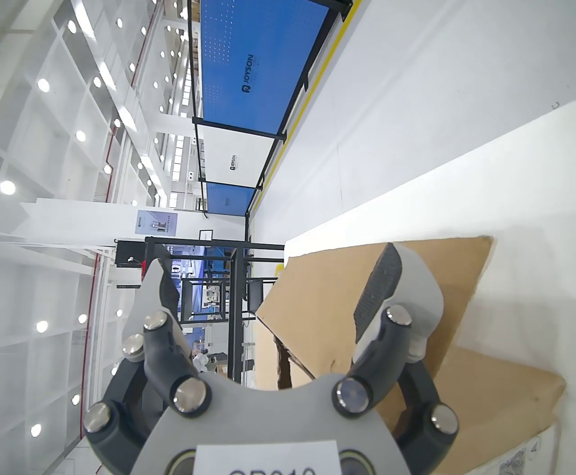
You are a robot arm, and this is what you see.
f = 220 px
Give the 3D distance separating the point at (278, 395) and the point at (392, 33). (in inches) 69.8 in
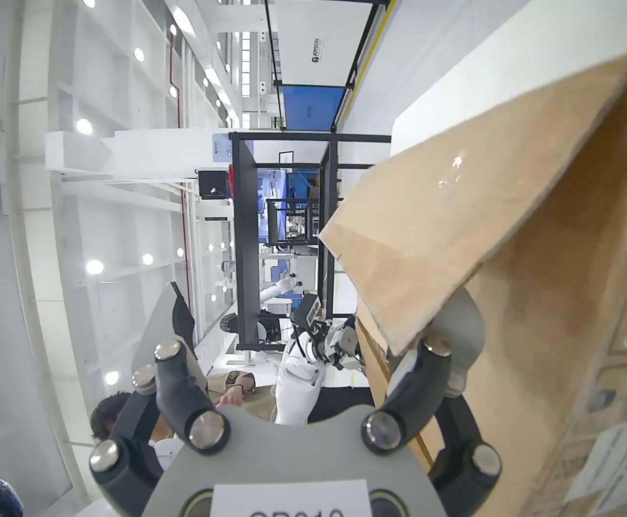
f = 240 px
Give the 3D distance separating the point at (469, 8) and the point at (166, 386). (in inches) 72.9 in
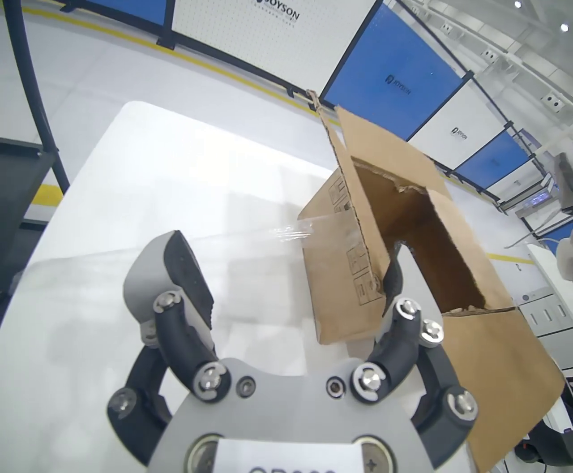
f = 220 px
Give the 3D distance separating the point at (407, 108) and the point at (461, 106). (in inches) 28.5 in
